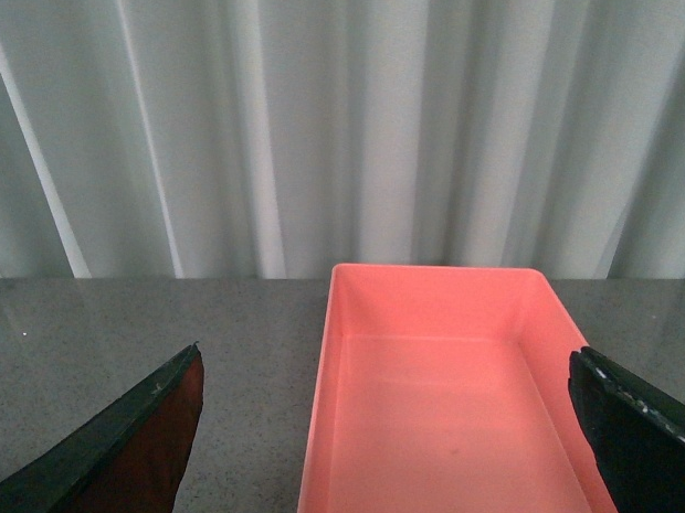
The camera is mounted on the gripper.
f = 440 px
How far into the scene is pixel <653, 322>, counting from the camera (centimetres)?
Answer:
58.0 centimetres
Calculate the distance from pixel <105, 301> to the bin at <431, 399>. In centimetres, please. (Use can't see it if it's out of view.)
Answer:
47.4 centimetres
